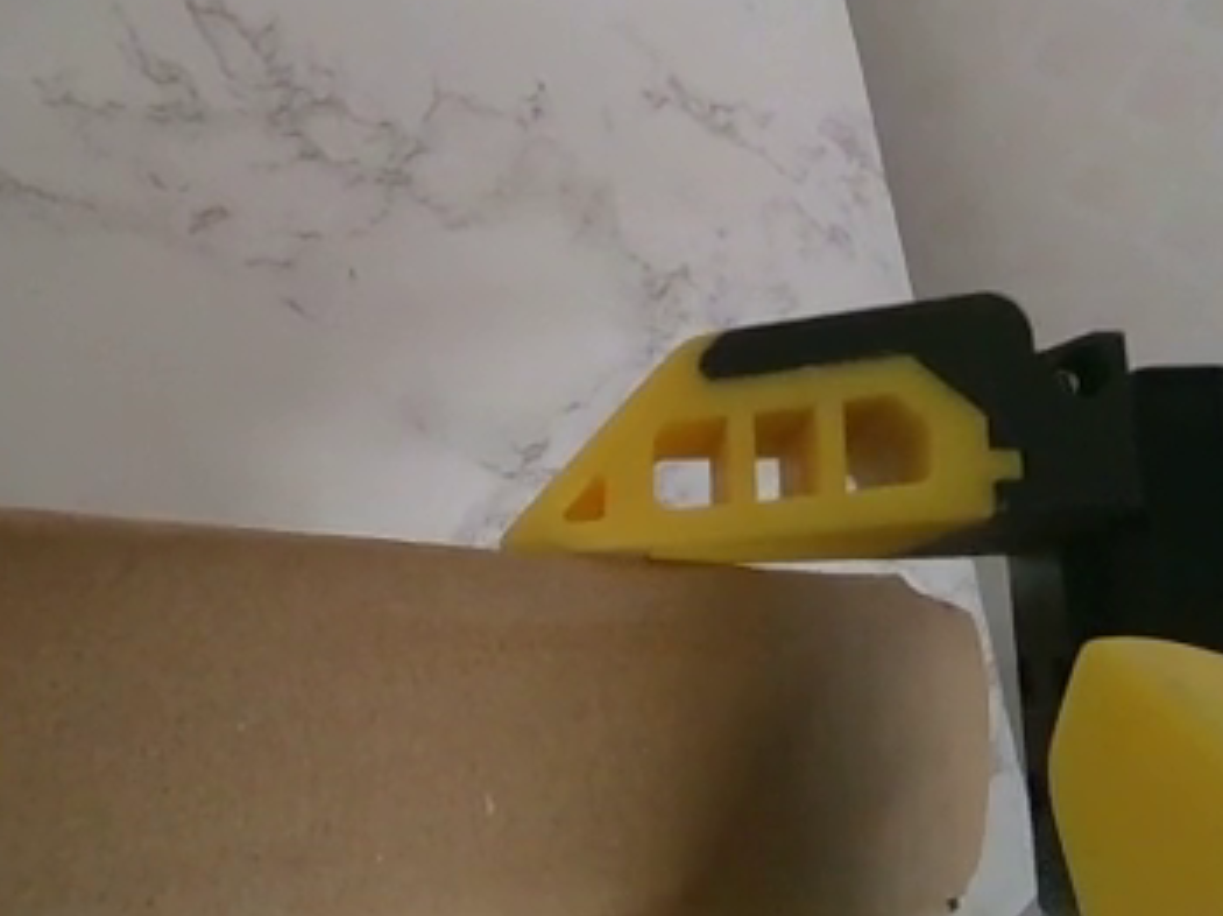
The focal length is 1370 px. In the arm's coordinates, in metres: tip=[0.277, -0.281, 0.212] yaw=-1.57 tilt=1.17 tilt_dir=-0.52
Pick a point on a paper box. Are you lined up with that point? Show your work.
Paper box: pixel (270, 805)
Where the gripper would land, going straight down: (173, 725)
Gap right in the picture ~ 0.011 m
Gap up in the picture ~ -0.006 m
Picture right, in the arm's axes = (cos(yaw), sin(yaw)) = (cos(-1.57), sin(-1.57)) = (0.001, -1.000)
Picture up, in the arm's axes = (-sin(yaw), cos(yaw)) = (1.000, 0.001)
Move = gap right * picture right + gap up * picture up = 0.011 * (0.001, -1.000) + (-0.006) * (1.000, 0.001) = (-0.006, -0.011) m
Target = tip + move = (0.277, -0.281) + (-0.006, -0.011) = (0.271, -0.292) m
Length of the move = sqrt((-0.006)**2 + (-0.011)**2) = 0.013 m
Lined up (within 0.02 m)? 0.013 < 0.02, so yes
